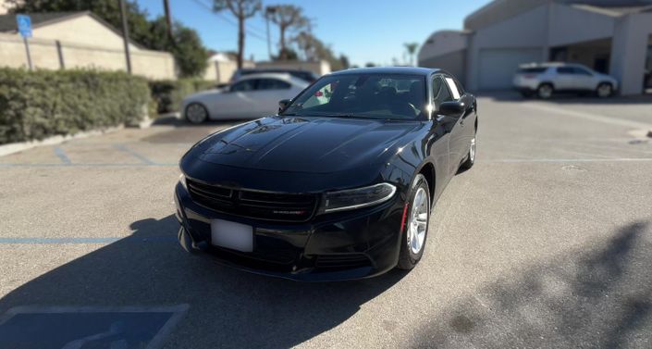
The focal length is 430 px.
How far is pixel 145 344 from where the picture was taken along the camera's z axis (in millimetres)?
2549

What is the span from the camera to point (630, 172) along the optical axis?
6195mm

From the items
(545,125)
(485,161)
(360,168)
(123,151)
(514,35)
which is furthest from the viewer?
(514,35)

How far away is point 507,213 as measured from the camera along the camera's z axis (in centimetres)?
463

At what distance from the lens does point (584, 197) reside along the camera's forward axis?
509 centimetres

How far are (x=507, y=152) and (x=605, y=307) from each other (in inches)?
216

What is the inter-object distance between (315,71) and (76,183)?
126 feet

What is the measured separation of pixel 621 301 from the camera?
2891mm

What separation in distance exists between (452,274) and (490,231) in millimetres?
1051

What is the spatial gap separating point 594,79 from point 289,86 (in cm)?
1539

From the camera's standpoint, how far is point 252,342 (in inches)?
101

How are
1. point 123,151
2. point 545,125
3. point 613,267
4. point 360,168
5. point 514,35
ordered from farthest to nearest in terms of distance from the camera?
1. point 514,35
2. point 545,125
3. point 123,151
4. point 613,267
5. point 360,168

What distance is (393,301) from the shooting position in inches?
117

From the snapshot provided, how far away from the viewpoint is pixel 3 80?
8.38 metres

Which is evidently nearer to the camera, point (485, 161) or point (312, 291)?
point (312, 291)

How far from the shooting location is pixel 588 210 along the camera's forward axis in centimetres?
465

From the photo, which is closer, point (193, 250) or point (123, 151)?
point (193, 250)

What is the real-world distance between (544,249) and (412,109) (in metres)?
1.69

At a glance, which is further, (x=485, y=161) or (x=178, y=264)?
(x=485, y=161)

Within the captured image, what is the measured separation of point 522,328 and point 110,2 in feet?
111

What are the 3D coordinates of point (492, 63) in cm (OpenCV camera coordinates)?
(1165, -777, 2988)

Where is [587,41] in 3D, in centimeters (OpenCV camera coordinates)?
(1390, -707, 2267)

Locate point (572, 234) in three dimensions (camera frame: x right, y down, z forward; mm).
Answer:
(2320, 565, 4012)
